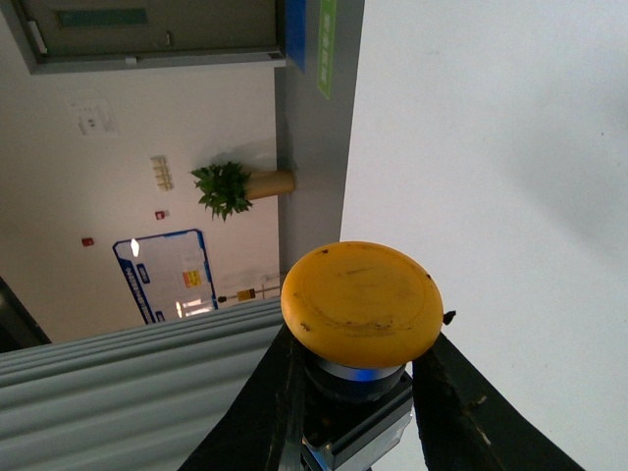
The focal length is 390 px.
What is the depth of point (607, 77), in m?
0.173
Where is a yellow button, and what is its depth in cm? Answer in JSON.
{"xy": [362, 303], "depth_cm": 8.0}
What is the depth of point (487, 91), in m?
0.244
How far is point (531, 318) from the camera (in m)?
0.245
